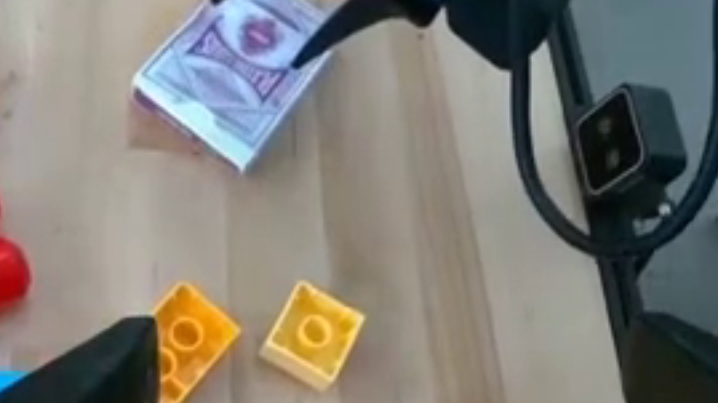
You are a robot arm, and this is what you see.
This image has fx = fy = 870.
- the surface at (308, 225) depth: 40.0 centimeters
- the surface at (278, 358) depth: 35.4 centimeters
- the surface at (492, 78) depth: 47.0 centimeters
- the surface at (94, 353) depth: 9.2 centimeters
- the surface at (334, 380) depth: 35.0 centimeters
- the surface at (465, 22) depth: 33.0 centimeters
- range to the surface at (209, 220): 38.5 centimeters
